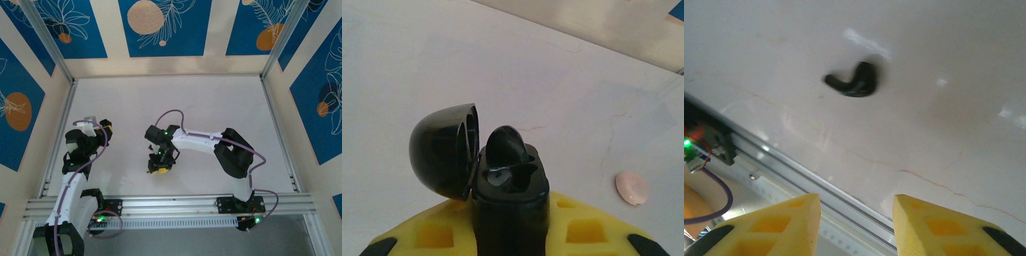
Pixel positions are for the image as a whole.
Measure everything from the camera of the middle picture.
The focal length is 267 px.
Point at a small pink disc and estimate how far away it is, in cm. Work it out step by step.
Pixel: (631, 188)
Edge pixels: (625, 170), (637, 204)
Size in the image = √((637 - 625)² + (204 - 170)²) = 36 px
Physical size ≈ 4.8 cm
Distance from the camera = focal length · physical size / size in the image = 267 · 4.8 / 36 = 35.6 cm
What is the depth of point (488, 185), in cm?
6.7
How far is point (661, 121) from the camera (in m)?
0.573
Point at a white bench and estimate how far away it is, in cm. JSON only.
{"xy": [393, 62], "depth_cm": 33.0}
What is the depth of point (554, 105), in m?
0.430
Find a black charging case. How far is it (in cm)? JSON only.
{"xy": [509, 206], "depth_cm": 6.0}
